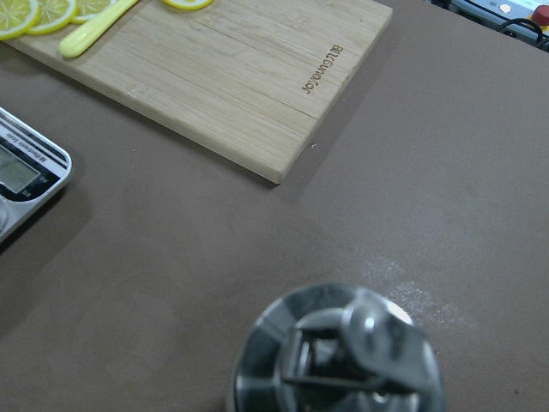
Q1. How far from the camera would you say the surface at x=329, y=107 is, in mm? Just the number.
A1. 343

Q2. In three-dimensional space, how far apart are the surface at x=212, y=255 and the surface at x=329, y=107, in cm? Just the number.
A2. 16.3

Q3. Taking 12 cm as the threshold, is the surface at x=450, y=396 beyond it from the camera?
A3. yes

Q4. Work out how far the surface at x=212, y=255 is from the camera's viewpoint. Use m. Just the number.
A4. 0.283

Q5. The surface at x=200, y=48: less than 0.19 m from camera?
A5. no

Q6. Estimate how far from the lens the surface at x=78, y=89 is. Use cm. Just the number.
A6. 35.0

